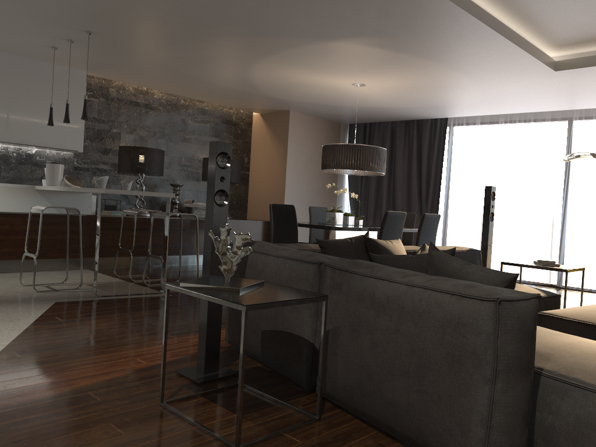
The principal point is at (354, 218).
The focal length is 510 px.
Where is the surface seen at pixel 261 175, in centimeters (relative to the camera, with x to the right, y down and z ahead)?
(-159, -73, 872)

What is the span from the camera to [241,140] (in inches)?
345

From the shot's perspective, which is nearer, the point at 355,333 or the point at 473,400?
the point at 473,400

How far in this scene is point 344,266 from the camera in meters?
2.45

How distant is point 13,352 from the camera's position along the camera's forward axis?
2.97m

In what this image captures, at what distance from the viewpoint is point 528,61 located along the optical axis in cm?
498

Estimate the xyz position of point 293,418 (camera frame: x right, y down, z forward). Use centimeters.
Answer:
(-27, 90, 230)

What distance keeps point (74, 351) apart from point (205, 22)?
2900mm

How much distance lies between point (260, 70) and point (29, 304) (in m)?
3.38

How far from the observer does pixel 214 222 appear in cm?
274

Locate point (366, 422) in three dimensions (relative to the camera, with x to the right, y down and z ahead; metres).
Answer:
(0.06, 0.92, 2.30)

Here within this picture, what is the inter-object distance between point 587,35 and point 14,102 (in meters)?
6.23

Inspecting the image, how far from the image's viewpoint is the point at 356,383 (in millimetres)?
2236

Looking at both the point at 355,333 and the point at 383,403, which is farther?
the point at 355,333

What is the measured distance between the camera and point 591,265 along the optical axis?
7.25 m

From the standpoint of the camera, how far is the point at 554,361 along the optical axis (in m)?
2.01

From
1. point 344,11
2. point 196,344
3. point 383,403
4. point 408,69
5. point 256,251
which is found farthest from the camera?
point 408,69

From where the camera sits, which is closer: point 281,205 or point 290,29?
point 290,29

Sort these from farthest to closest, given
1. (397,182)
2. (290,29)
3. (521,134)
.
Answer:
(397,182) > (521,134) > (290,29)

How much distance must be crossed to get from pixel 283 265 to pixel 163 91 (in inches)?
219

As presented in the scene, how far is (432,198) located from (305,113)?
2531 mm

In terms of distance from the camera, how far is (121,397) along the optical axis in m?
2.40

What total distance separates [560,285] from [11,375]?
680 cm
